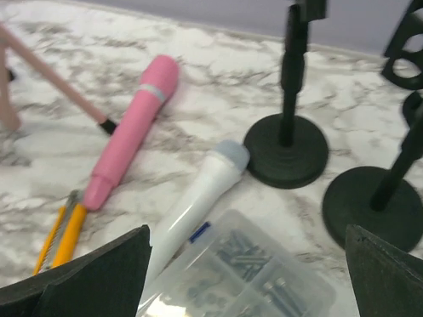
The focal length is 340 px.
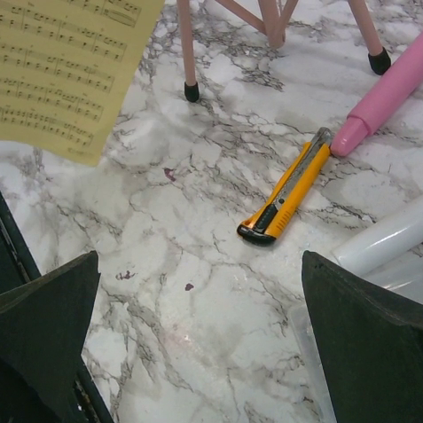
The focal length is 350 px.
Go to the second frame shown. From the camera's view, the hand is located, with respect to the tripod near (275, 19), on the left.
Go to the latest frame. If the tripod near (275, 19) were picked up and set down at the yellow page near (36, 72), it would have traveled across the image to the left.
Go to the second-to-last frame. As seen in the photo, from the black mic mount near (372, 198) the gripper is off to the left.
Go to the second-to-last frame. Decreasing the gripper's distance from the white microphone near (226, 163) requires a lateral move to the left.
